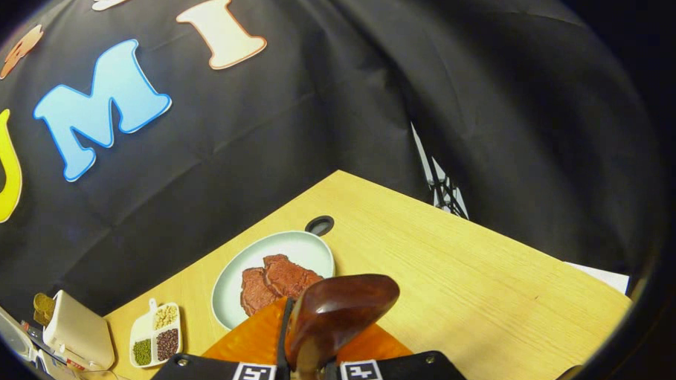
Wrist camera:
Q1. If you stretched a string from the spoon bowl at (340, 310) straight to the plate at (303, 247), how long would it be?
(A) 112cm
(B) 30cm
(C) 47cm
(D) 73cm
A1. B

Q2. Could you estimate how far the spoon bowl at (340, 310) is from the camera?
(A) 19cm
(B) 6cm
(C) 11cm
A2. B

Q3. What's the distance from my viewpoint to the plate at (303, 247)?
(A) 150cm
(B) 73cm
(C) 309cm
(D) 35cm
A3. D

Q4. Distance of the spot at pixel (335, 343) from the lens?
(A) 7cm
(B) 12cm
(C) 22cm
(D) 4cm
A4. A

Q5. How far is the spot at pixel (331, 199) to the spot at pixel (221, 248)?
(A) 26cm
(B) 16cm
(C) 43cm
A5. A

Q6. Order the spot at pixel (478, 102) and the spot at pixel (467, 242) by distance to the camera: which is closest?
(A) the spot at pixel (467, 242)
(B) the spot at pixel (478, 102)
A6. A

